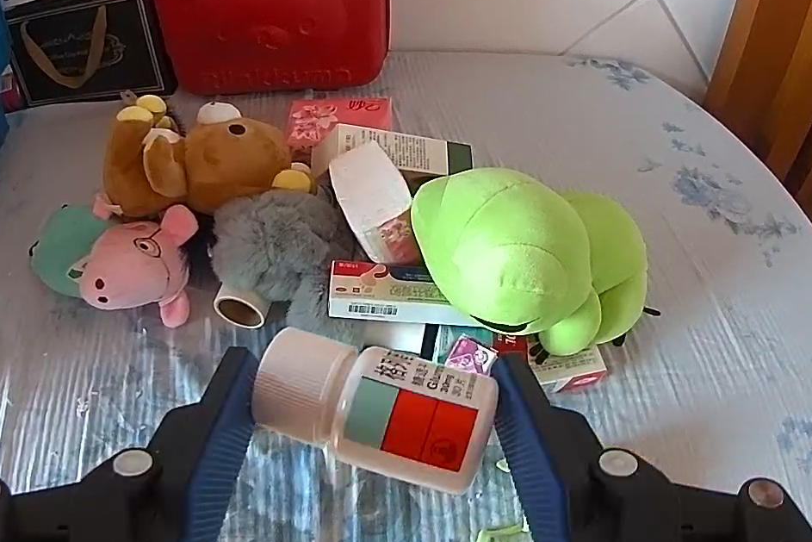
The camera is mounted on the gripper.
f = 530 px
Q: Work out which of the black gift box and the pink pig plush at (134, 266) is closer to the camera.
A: The pink pig plush
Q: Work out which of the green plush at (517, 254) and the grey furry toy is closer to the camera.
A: The green plush
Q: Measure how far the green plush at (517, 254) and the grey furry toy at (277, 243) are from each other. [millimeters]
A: 187 mm
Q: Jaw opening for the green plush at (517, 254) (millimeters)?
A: 97 mm
